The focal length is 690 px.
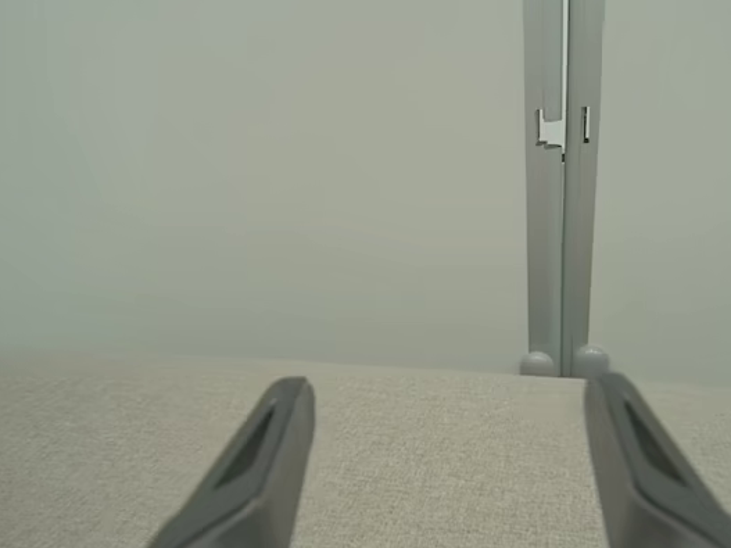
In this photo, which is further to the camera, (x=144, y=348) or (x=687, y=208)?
(x=144, y=348)

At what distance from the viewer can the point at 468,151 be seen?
0.681 metres

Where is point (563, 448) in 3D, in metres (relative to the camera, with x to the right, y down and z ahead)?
(0.106, 0.093, 0.350)

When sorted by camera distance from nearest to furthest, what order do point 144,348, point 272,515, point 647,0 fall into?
point 272,515
point 647,0
point 144,348

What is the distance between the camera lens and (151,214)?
82.0 cm

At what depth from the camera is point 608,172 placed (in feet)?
2.142

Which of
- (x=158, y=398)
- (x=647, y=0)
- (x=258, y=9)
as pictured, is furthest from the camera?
(x=258, y=9)

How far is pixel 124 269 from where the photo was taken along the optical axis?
0.859 m

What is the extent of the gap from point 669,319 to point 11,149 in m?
0.768

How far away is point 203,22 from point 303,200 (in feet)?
0.648

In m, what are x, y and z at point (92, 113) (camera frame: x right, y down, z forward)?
(-0.297, -0.175, 0.797)

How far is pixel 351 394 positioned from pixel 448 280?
0.321 meters

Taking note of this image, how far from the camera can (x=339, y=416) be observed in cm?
40.8

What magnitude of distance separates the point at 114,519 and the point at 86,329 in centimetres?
62.8

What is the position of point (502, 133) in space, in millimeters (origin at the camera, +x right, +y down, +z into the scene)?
(134, -134, 664)

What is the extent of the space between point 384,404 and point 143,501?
149 millimetres

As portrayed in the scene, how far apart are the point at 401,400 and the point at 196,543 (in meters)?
0.351

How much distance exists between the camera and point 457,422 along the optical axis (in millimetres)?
389

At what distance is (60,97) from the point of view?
31.63 inches

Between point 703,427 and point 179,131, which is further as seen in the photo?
point 179,131

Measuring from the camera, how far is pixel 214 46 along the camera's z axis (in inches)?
28.56

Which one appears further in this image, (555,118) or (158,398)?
(555,118)

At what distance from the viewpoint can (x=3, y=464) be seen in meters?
0.393
